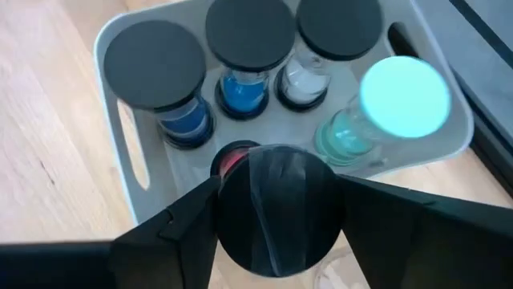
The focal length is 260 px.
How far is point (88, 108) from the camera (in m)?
0.219
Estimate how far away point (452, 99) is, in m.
0.154
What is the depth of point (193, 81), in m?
0.121
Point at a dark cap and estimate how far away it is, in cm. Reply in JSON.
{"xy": [154, 67], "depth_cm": 12.1}
